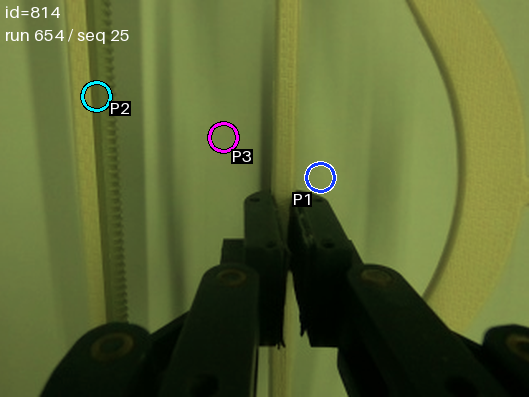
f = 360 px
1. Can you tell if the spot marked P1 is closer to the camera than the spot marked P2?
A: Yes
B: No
B
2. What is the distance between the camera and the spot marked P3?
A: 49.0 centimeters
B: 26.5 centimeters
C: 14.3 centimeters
C
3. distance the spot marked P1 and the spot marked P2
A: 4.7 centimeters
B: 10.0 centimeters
B
